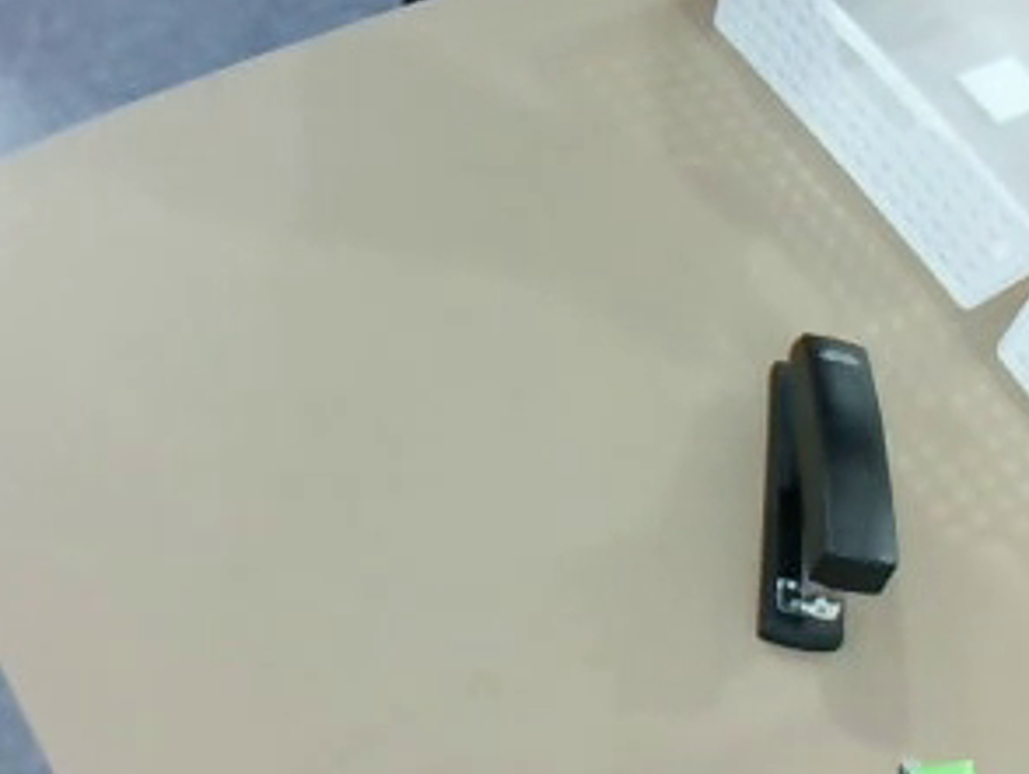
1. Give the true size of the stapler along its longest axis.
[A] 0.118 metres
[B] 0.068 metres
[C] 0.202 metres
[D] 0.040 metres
A
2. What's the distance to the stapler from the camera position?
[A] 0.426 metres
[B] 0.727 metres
A
